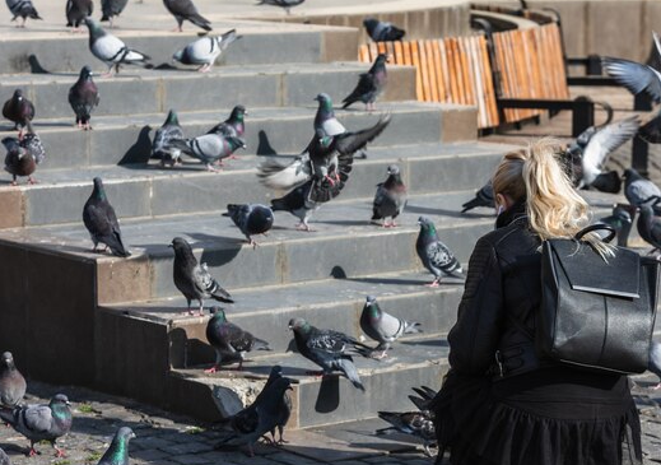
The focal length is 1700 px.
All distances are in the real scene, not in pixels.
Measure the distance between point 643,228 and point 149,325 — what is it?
388 cm

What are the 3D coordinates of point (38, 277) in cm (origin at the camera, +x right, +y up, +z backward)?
(-166, -25, -974)

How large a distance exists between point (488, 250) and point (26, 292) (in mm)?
3687

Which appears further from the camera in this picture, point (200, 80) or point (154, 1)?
point (154, 1)

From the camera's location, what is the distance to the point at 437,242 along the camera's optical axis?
10.2m

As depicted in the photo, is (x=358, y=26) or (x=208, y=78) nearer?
(x=208, y=78)

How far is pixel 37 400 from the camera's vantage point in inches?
364

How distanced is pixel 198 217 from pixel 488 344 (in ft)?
13.8

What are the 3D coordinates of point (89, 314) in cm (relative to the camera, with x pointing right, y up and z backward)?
(-133, -45, -943)

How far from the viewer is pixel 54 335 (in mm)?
9745

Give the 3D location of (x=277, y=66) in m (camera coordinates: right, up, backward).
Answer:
(-0.42, 1.30, -13.45)

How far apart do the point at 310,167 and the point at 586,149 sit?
2.72 m

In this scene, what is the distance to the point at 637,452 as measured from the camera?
737 cm

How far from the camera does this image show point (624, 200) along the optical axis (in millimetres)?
12545

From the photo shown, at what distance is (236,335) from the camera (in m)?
8.76

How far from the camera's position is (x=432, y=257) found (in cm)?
1010

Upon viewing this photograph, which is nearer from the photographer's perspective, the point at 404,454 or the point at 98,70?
the point at 404,454

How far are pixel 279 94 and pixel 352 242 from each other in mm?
2857

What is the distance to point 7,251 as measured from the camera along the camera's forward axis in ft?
32.7

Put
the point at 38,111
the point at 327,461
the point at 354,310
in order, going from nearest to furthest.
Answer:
the point at 327,461 → the point at 354,310 → the point at 38,111

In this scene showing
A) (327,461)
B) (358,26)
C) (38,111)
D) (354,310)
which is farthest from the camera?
(358,26)

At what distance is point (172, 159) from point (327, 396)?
3099 mm

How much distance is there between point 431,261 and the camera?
1010 centimetres
